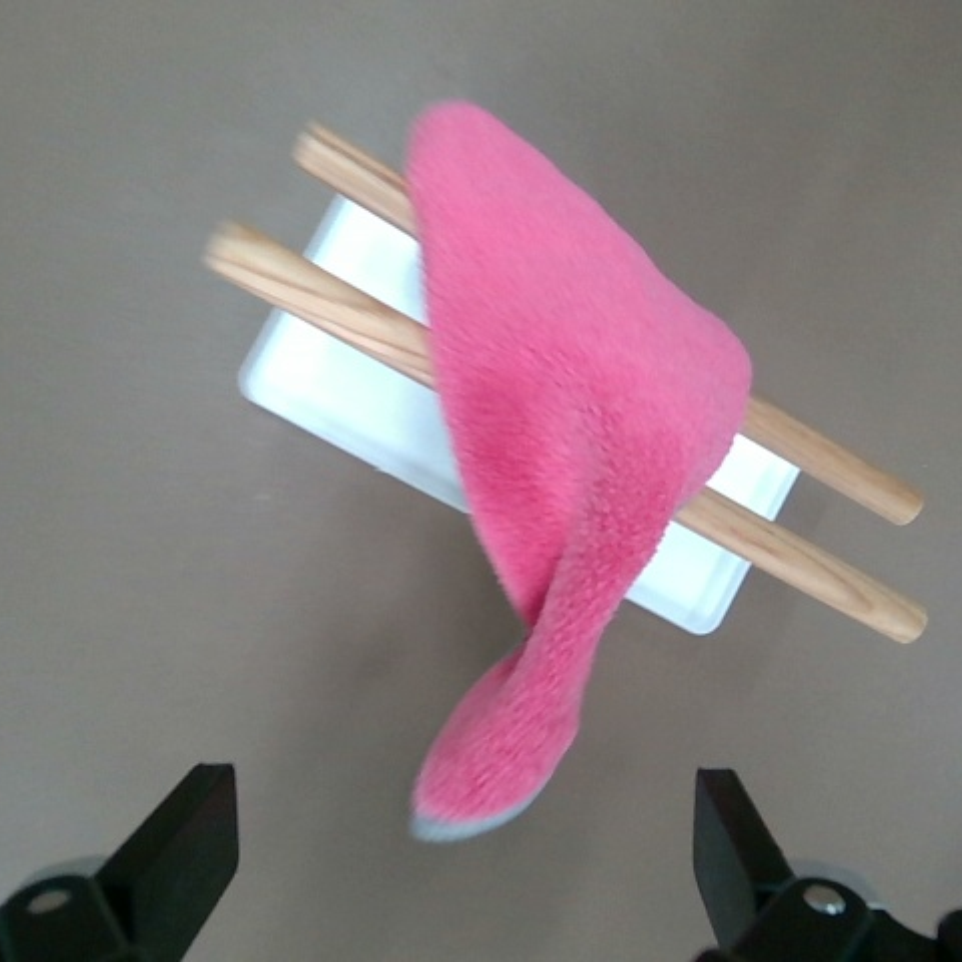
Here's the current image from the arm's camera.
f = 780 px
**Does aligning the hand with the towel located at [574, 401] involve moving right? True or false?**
True.

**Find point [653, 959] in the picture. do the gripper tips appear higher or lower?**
Higher.

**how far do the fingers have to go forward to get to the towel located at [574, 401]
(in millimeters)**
46 mm.

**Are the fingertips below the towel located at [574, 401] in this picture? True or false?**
True.

